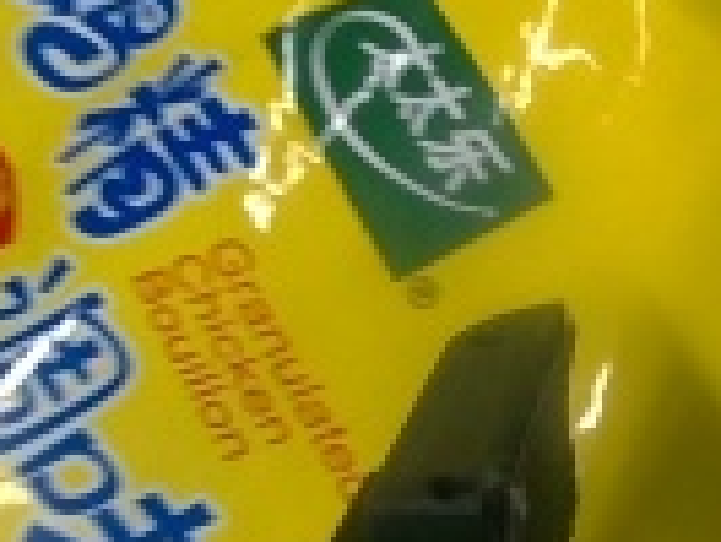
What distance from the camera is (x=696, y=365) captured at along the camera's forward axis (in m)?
0.108

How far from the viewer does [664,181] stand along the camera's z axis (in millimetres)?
122

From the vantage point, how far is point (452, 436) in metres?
0.081

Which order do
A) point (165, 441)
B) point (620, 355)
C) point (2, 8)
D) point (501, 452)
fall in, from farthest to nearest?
point (2, 8), point (165, 441), point (620, 355), point (501, 452)

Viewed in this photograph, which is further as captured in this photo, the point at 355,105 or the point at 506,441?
the point at 355,105

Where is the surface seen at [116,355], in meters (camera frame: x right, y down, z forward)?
(-0.025, 0.009, 0.134)

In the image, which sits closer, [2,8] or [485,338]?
[485,338]

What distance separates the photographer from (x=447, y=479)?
76 millimetres

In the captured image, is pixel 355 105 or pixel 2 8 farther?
pixel 2 8

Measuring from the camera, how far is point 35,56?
155mm

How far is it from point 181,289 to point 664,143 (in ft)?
0.177

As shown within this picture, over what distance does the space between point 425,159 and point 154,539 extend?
0.048 meters

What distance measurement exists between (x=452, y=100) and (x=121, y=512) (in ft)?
0.182

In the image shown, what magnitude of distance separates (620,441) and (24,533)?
66mm

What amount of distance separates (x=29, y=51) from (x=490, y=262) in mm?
64

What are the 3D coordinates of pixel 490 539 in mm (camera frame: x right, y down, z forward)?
(8, 16, 72)

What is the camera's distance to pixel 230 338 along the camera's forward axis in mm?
131

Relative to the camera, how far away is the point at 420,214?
13.0 cm

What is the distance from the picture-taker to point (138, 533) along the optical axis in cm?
12.8

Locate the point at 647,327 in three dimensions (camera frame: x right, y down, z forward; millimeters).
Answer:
(28, 5, 112)

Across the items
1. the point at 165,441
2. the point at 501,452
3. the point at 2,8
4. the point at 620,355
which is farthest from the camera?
the point at 2,8

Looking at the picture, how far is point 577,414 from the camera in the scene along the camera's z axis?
0.101 metres
